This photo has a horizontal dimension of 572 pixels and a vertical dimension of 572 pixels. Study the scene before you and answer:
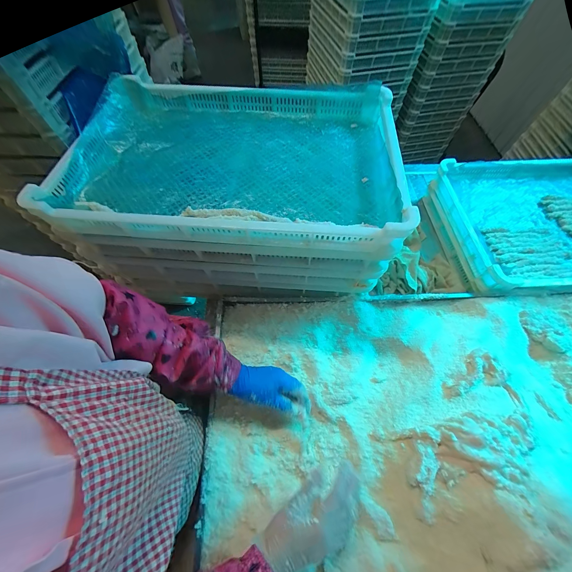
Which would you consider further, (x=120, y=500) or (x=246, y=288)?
(x=246, y=288)

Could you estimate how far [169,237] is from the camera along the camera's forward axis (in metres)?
0.403

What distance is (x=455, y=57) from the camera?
4.001 feet

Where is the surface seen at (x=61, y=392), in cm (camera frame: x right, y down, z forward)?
(-17.7, 8.4, 19.2)

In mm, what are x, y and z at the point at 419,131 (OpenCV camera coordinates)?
(847, -980, 1549)

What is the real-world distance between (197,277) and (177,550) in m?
0.460

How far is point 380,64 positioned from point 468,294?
48.66 inches

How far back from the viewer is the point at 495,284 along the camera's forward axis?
53.0 centimetres

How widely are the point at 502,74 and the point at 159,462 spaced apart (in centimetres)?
296.9

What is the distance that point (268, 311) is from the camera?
1.730 ft

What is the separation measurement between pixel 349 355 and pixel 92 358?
1.360 feet

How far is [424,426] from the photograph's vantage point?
0.405 meters

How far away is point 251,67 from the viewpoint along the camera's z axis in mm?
2209

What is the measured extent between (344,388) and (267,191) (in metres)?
0.390

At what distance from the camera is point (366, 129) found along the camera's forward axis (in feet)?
1.703

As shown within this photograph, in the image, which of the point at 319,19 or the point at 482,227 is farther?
the point at 319,19

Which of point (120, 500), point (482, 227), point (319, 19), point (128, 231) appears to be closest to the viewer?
point (120, 500)

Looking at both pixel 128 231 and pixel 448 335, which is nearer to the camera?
pixel 128 231

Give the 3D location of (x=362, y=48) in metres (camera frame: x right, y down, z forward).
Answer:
(0.337, -1.042, 1.071)

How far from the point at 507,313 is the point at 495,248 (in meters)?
0.173

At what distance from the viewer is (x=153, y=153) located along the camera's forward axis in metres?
0.512

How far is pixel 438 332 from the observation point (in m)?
0.495

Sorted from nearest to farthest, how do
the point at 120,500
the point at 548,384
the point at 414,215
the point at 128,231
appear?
the point at 120,500
the point at 414,215
the point at 128,231
the point at 548,384
